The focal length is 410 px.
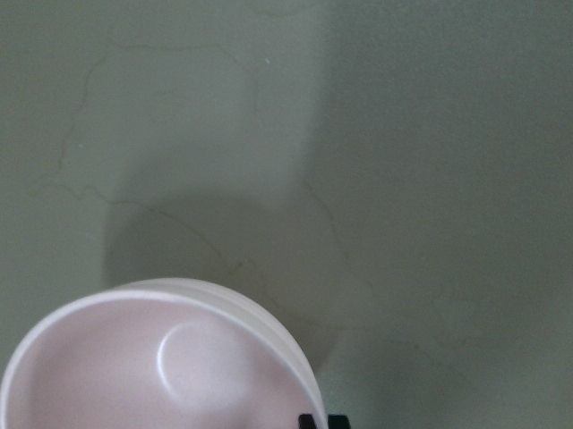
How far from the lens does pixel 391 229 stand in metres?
0.174

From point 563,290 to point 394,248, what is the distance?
0.069 metres

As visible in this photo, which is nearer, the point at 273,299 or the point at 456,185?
the point at 456,185

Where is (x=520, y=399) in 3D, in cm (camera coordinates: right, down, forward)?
(10.2, 8.1, 17.8)

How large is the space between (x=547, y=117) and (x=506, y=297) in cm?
7.3

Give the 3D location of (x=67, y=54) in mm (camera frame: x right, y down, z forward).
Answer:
(-97, -71, 182)

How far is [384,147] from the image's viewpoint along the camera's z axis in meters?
0.168

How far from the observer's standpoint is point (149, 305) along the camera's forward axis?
17.2cm

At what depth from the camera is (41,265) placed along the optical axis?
20.6cm

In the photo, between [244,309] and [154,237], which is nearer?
[244,309]

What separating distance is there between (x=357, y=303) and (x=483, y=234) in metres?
0.060

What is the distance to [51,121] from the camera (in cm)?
19.0

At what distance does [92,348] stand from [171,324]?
32 mm

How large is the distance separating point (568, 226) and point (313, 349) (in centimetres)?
11.7

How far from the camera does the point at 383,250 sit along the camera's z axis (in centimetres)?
17.6

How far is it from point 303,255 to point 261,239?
2.0 cm

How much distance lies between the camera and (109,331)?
16.9cm

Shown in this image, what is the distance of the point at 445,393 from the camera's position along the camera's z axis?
18.4 centimetres

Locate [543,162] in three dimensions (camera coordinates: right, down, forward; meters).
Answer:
(0.099, -0.020, 0.159)

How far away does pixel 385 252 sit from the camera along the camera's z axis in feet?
0.578
